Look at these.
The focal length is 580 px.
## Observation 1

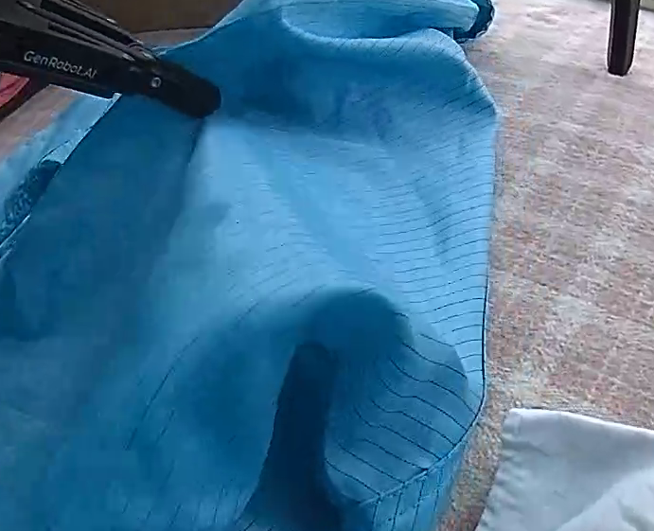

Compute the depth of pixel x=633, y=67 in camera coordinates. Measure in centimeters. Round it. 32
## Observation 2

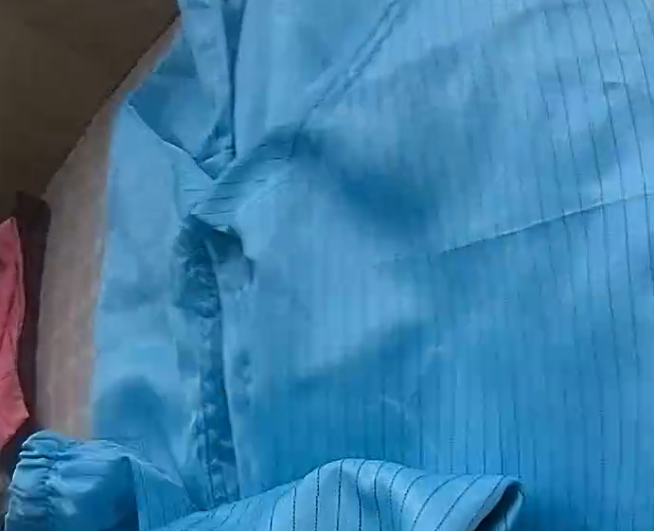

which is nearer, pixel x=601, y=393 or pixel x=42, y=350 pixel x=601, y=393
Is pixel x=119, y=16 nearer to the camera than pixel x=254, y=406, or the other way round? pixel x=254, y=406
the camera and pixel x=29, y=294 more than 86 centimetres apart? no
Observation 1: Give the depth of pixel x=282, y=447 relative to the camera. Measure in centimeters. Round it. 15
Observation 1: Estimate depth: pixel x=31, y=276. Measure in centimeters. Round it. 24
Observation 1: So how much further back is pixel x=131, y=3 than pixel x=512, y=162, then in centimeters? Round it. 34
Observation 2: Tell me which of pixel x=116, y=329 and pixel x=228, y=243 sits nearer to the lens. pixel x=228, y=243
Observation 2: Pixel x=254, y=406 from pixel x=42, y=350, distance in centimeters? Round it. 38
